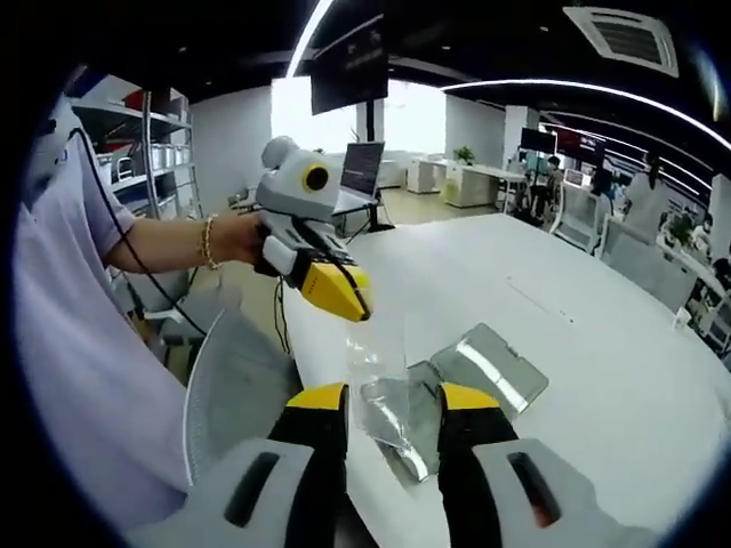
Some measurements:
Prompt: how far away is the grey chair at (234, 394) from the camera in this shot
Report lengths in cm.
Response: ~24.5cm

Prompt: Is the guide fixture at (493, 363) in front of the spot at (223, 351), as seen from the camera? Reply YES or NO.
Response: NO

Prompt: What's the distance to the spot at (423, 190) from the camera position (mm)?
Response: ~4684mm

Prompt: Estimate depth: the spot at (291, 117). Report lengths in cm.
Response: ~345.8cm

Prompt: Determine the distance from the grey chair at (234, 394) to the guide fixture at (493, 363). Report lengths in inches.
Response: ~15.0in

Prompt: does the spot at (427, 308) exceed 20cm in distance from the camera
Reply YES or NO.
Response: YES

